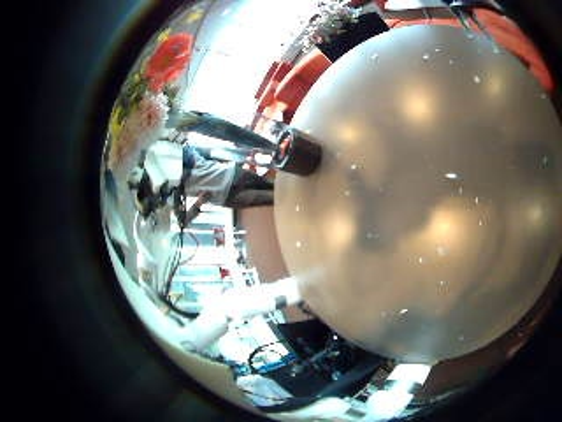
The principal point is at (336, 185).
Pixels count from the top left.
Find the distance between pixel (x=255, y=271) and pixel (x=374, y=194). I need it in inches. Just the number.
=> 160.1
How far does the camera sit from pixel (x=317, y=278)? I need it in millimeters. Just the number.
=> 297
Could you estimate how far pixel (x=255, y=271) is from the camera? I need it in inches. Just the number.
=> 108.4
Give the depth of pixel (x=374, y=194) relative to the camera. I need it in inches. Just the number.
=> 9.1
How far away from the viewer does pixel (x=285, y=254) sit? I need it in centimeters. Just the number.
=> 41.1
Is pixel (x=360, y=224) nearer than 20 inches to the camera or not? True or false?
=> true
